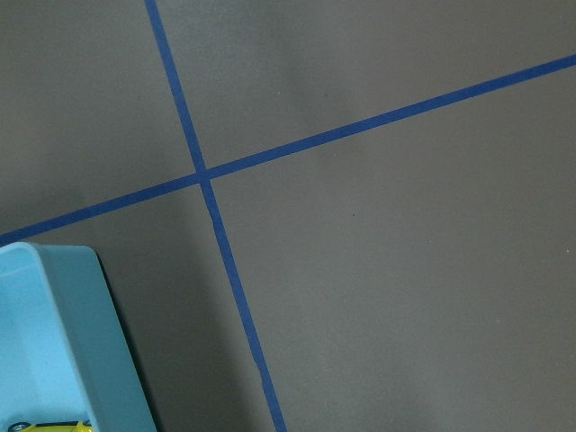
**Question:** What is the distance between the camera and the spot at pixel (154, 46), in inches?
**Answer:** It's roughly 15.8 in from the lens.

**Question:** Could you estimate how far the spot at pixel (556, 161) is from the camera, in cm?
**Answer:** About 40.3 cm from the camera.

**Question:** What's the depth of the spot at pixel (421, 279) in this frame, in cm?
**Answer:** Estimated at 40.4 cm.

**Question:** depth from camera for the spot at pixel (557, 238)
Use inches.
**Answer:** I'd say 15.9 in.

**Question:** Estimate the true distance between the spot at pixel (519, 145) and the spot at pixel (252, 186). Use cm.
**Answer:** Around 26.3 cm.

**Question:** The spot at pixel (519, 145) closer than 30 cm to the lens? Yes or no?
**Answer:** no

